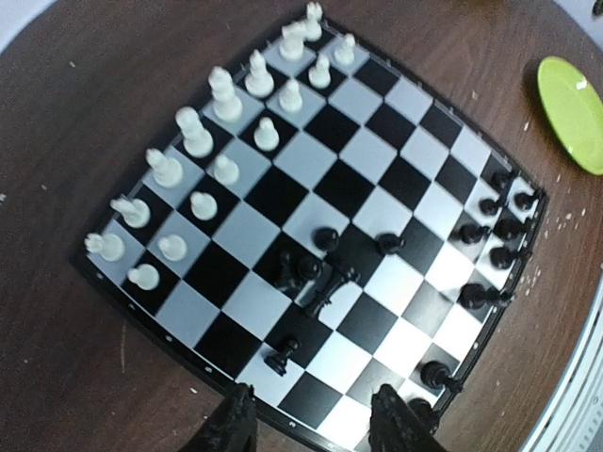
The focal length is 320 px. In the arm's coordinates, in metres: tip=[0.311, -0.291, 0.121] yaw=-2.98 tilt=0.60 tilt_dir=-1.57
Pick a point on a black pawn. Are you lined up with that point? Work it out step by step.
Black pawn: pixel (277, 360)
Where the gripper would land if lowered vertically: (296, 348)
Error right in the image ≈ -0.011 m
Error up in the image ≈ -0.006 m
Image right, in the arm's axes = (cos(yaw), sin(yaw)) = (cos(-2.98), sin(-2.98)) = (-0.987, -0.161)
Image up, in the arm's axes = (-sin(yaw), cos(yaw)) = (0.161, -0.987)
Move = error right * image right + error up * image up = -0.011 * (-0.987, -0.161) + (-0.006) * (0.161, -0.987) = (0.010, 0.008) m
Target = tip + move = (0.311, -0.291) + (0.010, 0.008) = (0.321, -0.283) m
Length of the move = sqrt(0.010^2 + 0.008^2) = 0.013 m
Lined up (within 0.02 m)? 0.013 < 0.02, so yes
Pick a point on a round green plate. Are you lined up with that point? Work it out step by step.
Round green plate: pixel (572, 104)
Where the gripper would land if lowered vertically: (296, 348)
Error right in the image ≈ 0.335 m
Error up in the image ≈ 0.245 m
Image right, in the arm's axes = (cos(yaw), sin(yaw)) = (cos(-2.98), sin(-2.98)) = (-0.987, -0.161)
Image up, in the arm's axes = (-sin(yaw), cos(yaw)) = (0.161, -0.987)
Move = error right * image right + error up * image up = 0.335 * (-0.987, -0.161) + 0.245 * (0.161, -0.987) = (-0.291, -0.296) m
Target = tip + move = (0.311, -0.291) + (-0.291, -0.296) = (0.020, -0.587) m
Length of the move = sqrt((-0.291)^2 + (-0.296)^2) = 0.415 m
Lined up (within 0.02 m)? 0.415 >= 0.02, so no
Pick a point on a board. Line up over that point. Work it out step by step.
Board: pixel (378, 155)
Where the gripper would land if lowered vertically: (296, 348)
Error right in the image ≈ 0.056 m
Error up in the image ≈ 0.128 m
Image right, in the arm's axes = (cos(yaw), sin(yaw)) = (cos(-2.98), sin(-2.98)) = (-0.987, -0.161)
Image up, in the arm's axes = (-sin(yaw), cos(yaw)) = (0.161, -0.987)
Move = error right * image right + error up * image up = 0.056 * (-0.987, -0.161) + 0.128 * (0.161, -0.987) = (-0.035, -0.135) m
Target = tip + move = (0.311, -0.291) + (-0.035, -0.135) = (0.276, -0.426) m
Length of the move = sqrt((-0.035)^2 + (-0.135)^2) = 0.139 m
Lined up to begin with (within 0.02 m)? 0.139 >= 0.02, so no
